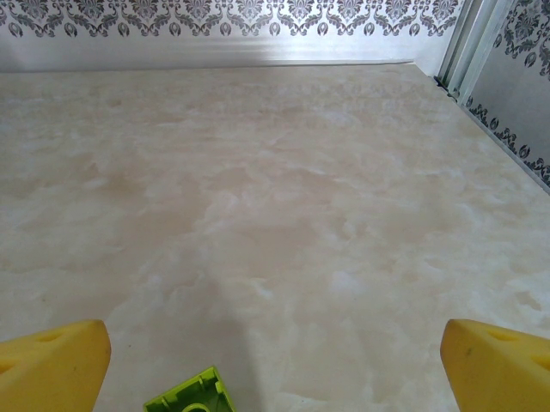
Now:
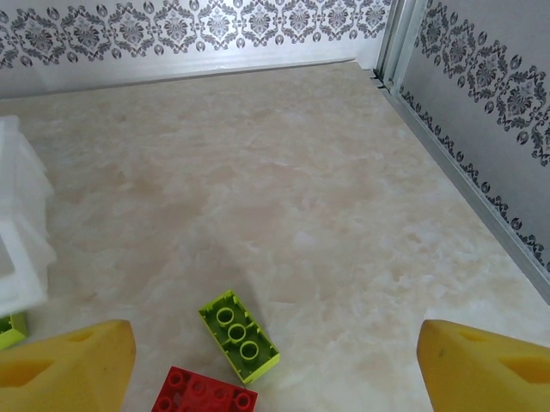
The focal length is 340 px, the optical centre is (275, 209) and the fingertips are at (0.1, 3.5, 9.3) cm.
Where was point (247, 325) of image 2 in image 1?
out of view
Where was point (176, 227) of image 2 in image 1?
[151, 245]
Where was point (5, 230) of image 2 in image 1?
out of view
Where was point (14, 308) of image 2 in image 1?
out of view
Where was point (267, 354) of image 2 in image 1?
out of view
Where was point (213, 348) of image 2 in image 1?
out of view
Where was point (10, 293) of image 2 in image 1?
out of view
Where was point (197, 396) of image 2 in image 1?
out of view
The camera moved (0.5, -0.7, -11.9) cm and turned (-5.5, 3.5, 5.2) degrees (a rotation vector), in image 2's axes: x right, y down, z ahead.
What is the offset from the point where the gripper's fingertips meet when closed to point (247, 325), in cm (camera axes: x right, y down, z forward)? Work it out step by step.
Match in image 1: out of view, so can't triangulate
Estimated depth ≈ 26.0 cm
Right of the camera = (x − centre x) × depth ÷ focal length = (247 − 275) × 26.0 ÷ 340 = -2.1 cm
Down from the camera = (y − centre y) × depth ÷ focal length = (325 − 209) × 26.0 ÷ 340 = 8.9 cm
Offset = (right, down, depth) − fingertips = (-2.1, 8.9, 26.0) − (0.1, 3.5, 9.3) = (-2.2, 5.4, 16.7) cm
Between the fingers? no
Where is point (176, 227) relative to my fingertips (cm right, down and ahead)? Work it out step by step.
Match in image 1: (151, 245)
Lens distortion: small
With the camera's turn undone = (151, 245) rotated by (5.5, -3.5, -5.2) degrees = (130, 225)
Parallax in x = 130 − 176 = -46 px
Pixels from centre = 130 − 275 = -145 px
Depth = (focal length × move right − pixels from centre × move ahead) ÷ parallax = (340 × 0.5 − (-145) × (-11.9)) ÷ (-46) = (170 − 1725.5) ÷ (-46) = -1555.5 ÷ (-46) = 33.8 cm
Right of the camera = (x − centre x) × depth ÷ focal length = (176 − 275) × 33.8 ÷ 340 = -9.8 cm
Down from the camera = (y − centre y) × depth ÷ focal length = (227 − 209) × 33.8 ÷ 340 = 1.8 cm
Offset = (right, down, depth) − fingertips = (-9.8, 1.8, 33.8) − (0.1, 3.5, 9.3) = (-9.9, -1.7, 24.5) cm
Between the fingers? no
